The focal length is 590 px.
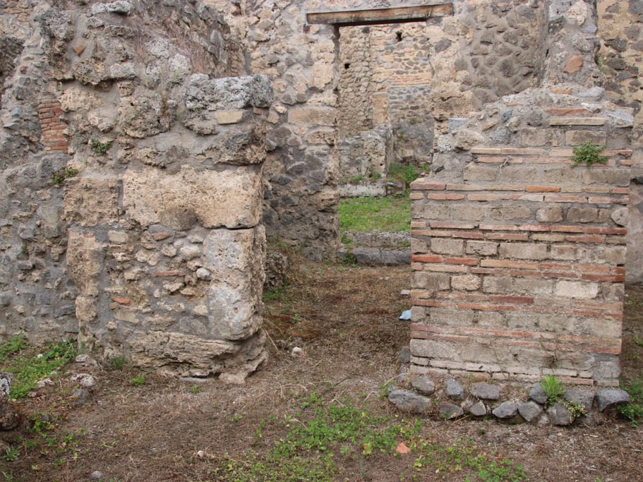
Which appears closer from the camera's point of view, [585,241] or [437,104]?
[585,241]

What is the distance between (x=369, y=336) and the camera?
5.21 m

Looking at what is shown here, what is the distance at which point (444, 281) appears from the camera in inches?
154

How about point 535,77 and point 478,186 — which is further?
point 535,77

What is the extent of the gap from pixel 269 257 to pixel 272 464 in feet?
12.5

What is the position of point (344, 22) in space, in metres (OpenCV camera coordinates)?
(0.29, -2.79, 7.47)

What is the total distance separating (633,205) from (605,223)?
12.3ft

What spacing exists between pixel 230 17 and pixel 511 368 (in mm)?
6117

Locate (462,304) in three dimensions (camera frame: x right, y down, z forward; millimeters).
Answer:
(944, 424, 3890)

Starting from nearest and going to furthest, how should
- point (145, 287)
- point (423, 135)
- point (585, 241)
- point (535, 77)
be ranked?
point (585, 241)
point (145, 287)
point (535, 77)
point (423, 135)

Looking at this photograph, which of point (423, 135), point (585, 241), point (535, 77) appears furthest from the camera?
point (423, 135)

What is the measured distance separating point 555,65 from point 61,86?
3.94 metres

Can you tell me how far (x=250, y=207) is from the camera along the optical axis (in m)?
4.17

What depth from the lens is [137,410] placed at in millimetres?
3911

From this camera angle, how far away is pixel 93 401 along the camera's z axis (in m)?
4.03

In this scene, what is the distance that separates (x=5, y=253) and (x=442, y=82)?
4.77m

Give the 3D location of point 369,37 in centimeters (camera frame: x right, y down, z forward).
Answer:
(158, -669, 1923)

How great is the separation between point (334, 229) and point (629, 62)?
4.11 metres

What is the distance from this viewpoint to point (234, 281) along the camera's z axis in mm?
4191

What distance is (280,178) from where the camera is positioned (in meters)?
7.93

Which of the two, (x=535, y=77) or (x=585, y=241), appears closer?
(x=585, y=241)

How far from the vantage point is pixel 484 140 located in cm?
384

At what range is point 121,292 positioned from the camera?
441 centimetres
